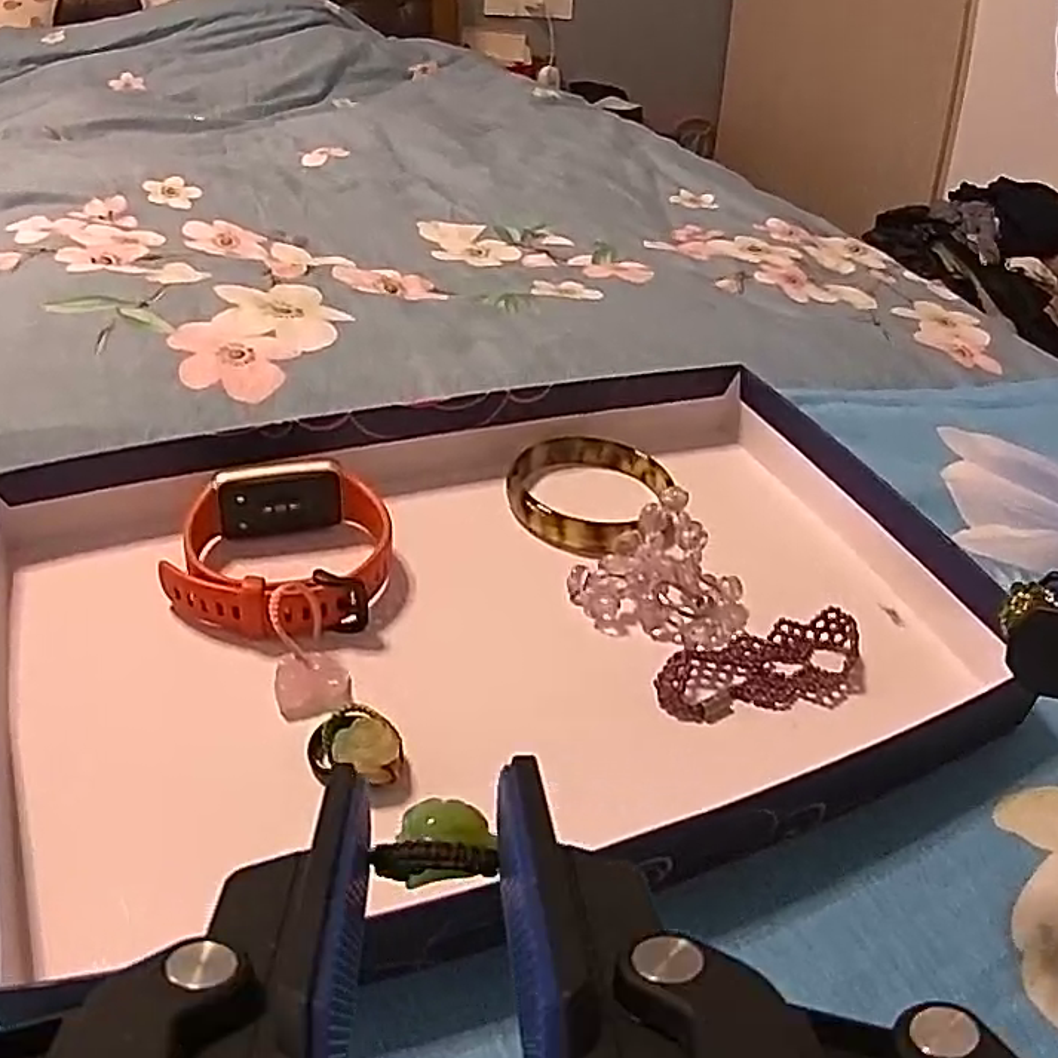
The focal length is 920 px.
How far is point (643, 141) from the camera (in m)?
1.18
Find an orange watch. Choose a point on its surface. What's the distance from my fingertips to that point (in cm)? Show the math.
Where the fingertips would meet: pixel (426, 794), depth ≈ 13.1 cm
Orange watch: pixel (281, 500), depth ≈ 29.4 cm
Ahead = object depth − fingertip depth = 29.4 − 13.1 = 16.3 cm
Right of the fingertips ≈ -4.7 cm
Down from the fingertips ≈ -5.3 cm
Straight-line distance = √(ahead² + right² + down²) = √(16.3² + (-4.7)² + (-5.3)²) = 17.8 cm
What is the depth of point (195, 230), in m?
0.75
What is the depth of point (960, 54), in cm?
151.8
